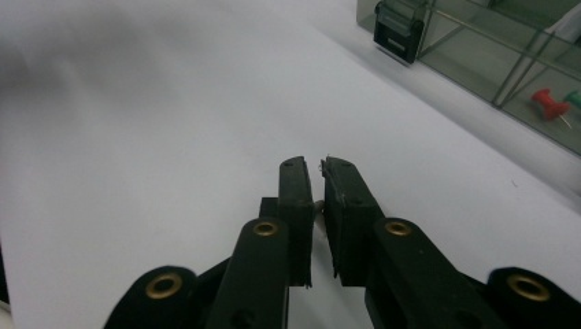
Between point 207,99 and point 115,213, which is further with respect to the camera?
point 207,99

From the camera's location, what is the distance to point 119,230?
0.384 feet

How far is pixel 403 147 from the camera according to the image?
5.38 inches

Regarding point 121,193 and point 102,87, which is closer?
point 121,193

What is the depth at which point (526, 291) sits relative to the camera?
55mm

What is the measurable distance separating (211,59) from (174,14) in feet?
0.220

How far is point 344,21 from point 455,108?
0.092m

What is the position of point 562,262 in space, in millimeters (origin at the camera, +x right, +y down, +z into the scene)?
(96, 35, 105)

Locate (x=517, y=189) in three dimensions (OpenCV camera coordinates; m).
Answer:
(0.092, 0.011, 0.120)

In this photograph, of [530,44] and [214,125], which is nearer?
[530,44]

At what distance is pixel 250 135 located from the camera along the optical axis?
15.1cm

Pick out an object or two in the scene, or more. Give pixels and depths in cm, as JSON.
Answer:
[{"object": "red pushpin", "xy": [547, 99], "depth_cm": 11.9}]

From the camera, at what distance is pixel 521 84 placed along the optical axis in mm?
123

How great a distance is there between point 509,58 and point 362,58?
72 mm

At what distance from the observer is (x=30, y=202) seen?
141 millimetres

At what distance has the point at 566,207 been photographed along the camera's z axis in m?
0.114

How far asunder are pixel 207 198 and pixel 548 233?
137mm

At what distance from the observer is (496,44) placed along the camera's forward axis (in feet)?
0.395
